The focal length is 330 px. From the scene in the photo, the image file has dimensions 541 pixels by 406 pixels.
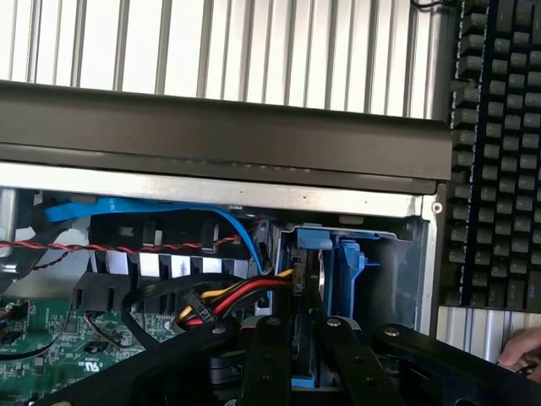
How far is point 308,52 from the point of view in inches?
13.09

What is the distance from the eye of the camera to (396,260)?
19.2 centimetres

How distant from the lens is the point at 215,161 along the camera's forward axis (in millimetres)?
145

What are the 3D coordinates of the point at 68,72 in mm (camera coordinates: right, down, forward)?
(-195, -129, 316)

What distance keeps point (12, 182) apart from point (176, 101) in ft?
0.261

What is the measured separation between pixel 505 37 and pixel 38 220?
39.4cm

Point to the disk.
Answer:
(303,332)

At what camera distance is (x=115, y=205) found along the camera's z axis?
15.2 cm

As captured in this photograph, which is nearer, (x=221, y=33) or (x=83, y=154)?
(x=83, y=154)

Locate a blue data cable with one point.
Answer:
(161,209)

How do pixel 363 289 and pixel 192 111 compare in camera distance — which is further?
pixel 363 289

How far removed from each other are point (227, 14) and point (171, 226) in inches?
9.28

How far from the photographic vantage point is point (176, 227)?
20.9 centimetres

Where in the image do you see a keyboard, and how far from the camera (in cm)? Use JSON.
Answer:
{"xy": [499, 152], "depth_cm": 29.9}

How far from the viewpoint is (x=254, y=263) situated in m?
0.214

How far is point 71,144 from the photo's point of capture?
0.143 m

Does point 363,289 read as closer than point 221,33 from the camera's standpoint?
Yes

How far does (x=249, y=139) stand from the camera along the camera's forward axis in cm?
14.6

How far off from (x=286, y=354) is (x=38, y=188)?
0.129 m

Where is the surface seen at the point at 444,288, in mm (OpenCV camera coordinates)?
(159, 74, 302)
